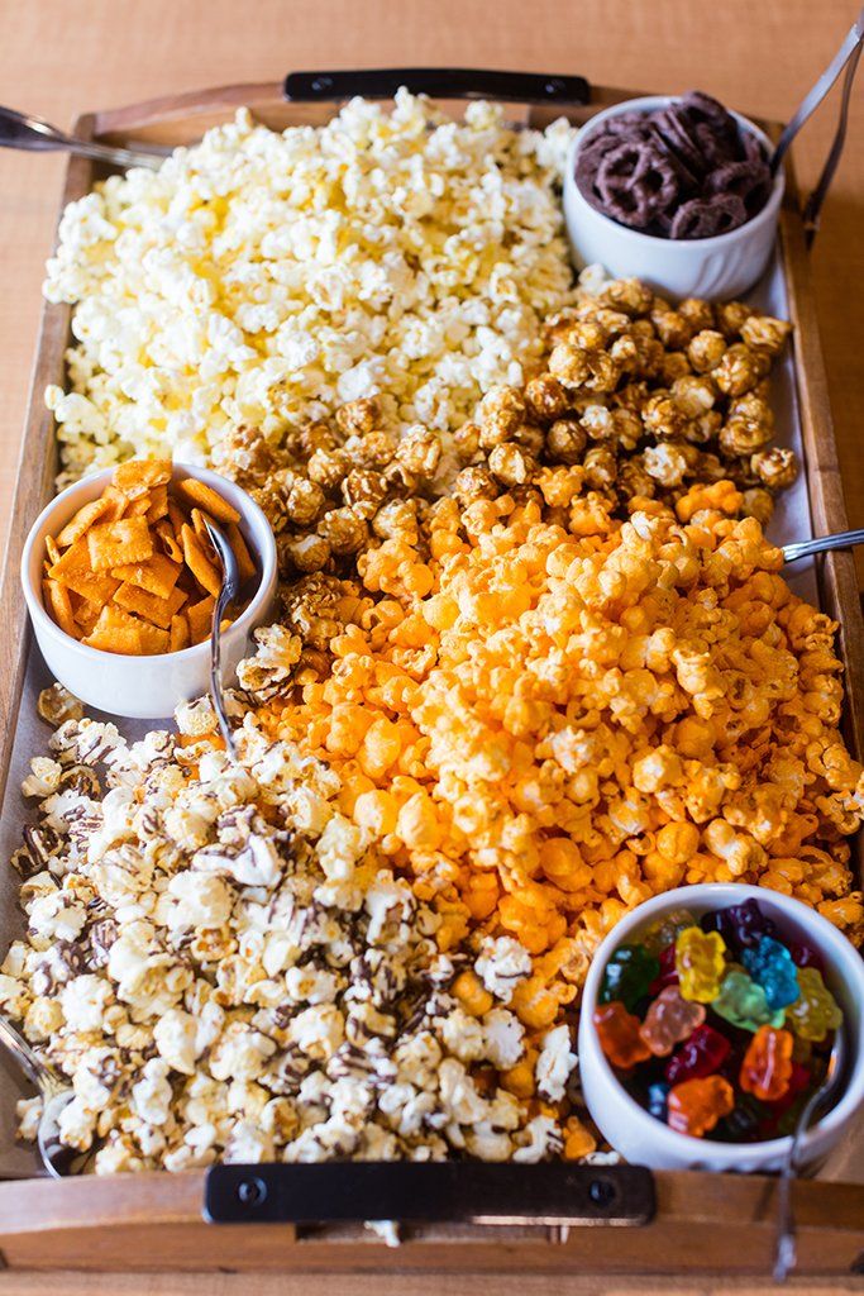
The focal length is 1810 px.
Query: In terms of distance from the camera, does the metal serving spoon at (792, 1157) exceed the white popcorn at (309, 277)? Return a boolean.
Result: false
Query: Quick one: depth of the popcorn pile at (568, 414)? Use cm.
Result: ~85.2 cm
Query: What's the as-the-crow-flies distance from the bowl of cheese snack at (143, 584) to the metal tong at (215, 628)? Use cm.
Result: ~3.6 cm
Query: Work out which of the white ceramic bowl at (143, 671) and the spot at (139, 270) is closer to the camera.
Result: the white ceramic bowl at (143, 671)
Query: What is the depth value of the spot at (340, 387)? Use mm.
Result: ~848 mm
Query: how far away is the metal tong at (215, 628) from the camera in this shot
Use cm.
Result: ~75.7 cm
